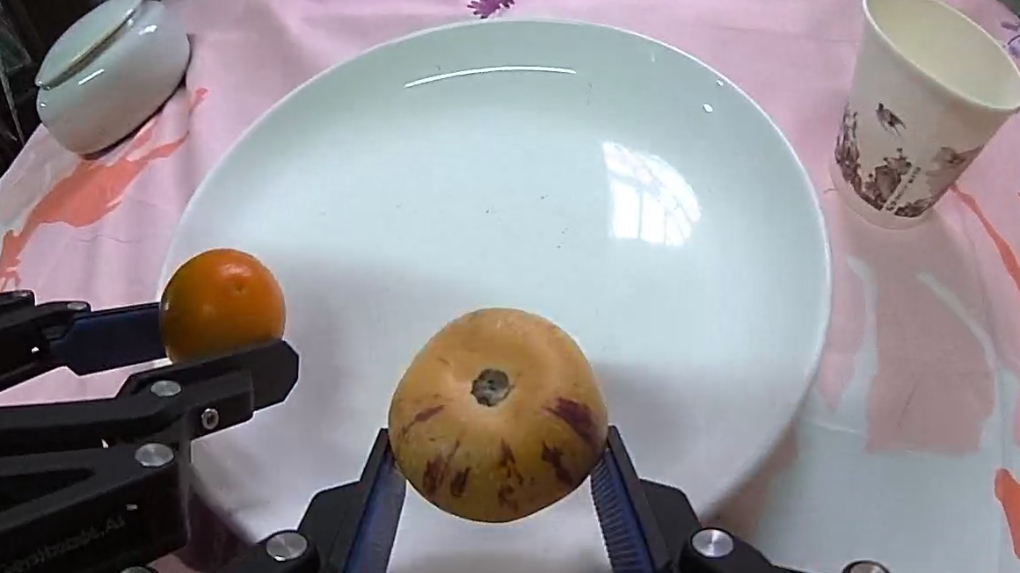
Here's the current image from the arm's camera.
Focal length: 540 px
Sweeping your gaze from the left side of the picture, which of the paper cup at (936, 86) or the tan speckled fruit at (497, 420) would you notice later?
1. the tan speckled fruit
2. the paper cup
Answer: 2
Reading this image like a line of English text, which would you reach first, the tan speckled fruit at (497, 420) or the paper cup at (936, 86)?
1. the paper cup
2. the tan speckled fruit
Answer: 2
